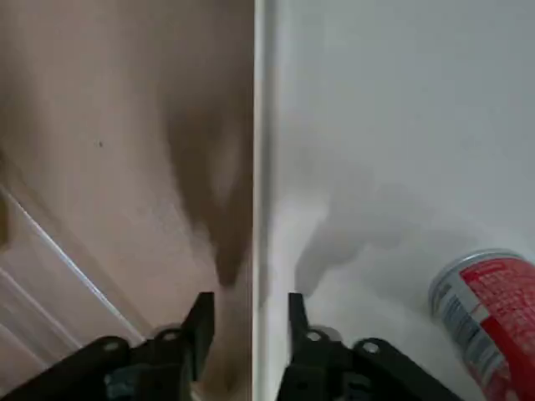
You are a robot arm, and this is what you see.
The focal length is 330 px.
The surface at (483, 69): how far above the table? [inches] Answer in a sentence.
Measured up from the table, the surface at (483, 69) is at 0.0 inches.
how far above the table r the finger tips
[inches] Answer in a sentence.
The tool tip's height over the table is 0.8 inches.
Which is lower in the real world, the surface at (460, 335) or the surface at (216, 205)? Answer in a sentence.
The one that's lower is the surface at (216, 205).
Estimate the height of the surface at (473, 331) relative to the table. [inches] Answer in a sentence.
Measured up from the table, the surface at (473, 331) is at 1.4 inches.
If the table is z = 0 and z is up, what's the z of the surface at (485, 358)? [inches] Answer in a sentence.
Measured up from the table, the surface at (485, 358) is at 1.8 inches.
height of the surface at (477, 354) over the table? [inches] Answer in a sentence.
The surface at (477, 354) is 1.7 inches above the table.
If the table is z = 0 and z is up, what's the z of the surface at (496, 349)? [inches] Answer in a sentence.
Measured up from the table, the surface at (496, 349) is at 1.8 inches.
